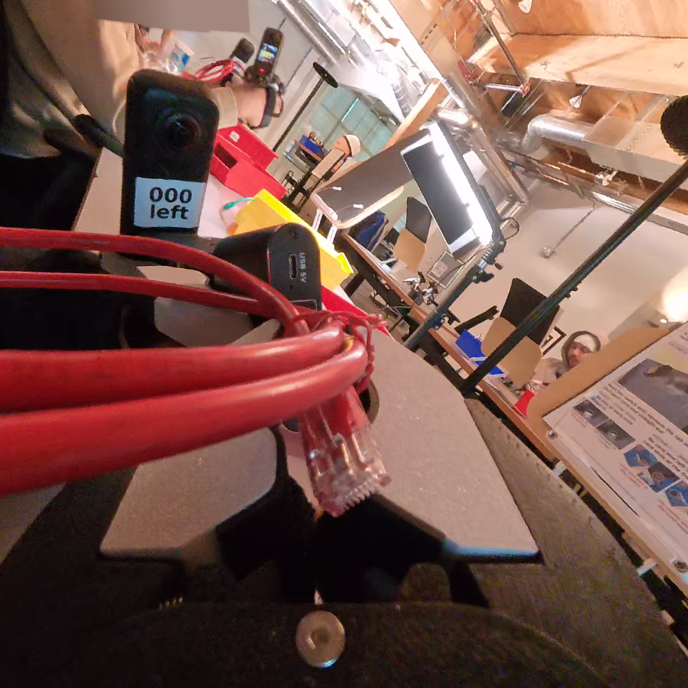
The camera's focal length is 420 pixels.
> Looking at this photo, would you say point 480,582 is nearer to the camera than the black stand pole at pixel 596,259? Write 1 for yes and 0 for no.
1
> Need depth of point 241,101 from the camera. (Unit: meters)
That's 0.965 m.
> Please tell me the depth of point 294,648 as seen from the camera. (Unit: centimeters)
It's roughly 4.8 cm from the lens.
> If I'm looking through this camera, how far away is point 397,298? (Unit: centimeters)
Close to 288.5 cm.
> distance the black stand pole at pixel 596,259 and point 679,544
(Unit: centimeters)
They're about 147.0 cm apart.
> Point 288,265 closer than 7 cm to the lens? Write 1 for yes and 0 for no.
0
